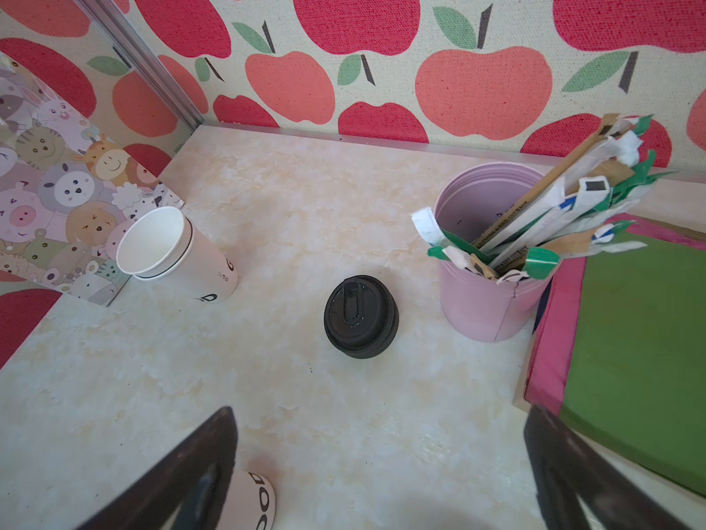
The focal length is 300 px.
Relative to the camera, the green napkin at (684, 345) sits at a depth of 24 cm.
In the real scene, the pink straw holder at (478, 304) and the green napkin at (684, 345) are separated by 19 cm, point to point.
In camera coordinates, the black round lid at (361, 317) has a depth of 35 cm.
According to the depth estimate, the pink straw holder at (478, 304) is 25 cm from the camera.
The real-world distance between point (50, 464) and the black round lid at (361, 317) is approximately 45 cm.
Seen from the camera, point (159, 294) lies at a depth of 51 cm.
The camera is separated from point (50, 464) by 43 cm.
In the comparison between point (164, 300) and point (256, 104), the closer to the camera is point (164, 300).
